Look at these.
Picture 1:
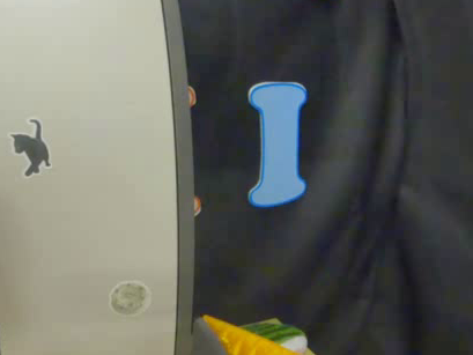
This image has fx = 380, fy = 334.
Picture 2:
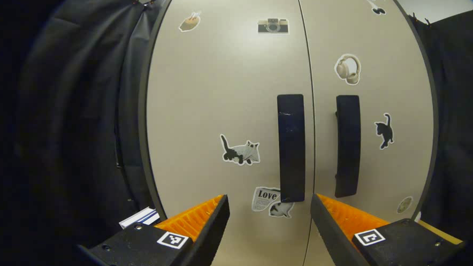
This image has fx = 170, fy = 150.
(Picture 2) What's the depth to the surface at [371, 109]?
16.9 cm
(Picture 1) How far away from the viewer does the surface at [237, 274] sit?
83.4 cm
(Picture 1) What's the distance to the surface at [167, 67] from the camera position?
33.2 cm
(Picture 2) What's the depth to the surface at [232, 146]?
20.9 cm
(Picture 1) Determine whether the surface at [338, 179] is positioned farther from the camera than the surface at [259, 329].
yep
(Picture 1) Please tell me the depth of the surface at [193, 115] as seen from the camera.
73.3 cm
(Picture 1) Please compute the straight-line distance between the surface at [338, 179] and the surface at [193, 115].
39.4 cm
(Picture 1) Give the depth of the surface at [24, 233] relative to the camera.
30.6 cm
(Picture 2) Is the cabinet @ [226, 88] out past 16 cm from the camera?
yep
